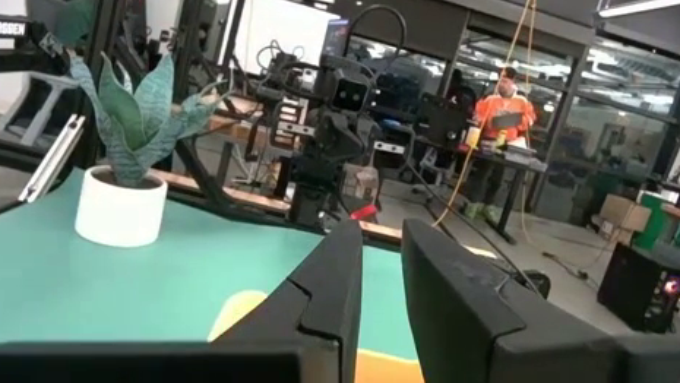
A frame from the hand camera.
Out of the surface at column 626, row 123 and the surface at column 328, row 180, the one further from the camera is the surface at column 626, row 123.
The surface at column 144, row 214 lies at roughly 0.6 metres from the camera.
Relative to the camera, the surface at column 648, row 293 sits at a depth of 3.0 metres.
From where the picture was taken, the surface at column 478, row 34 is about 4.4 metres away.
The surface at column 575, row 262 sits 4.0 metres from the camera.
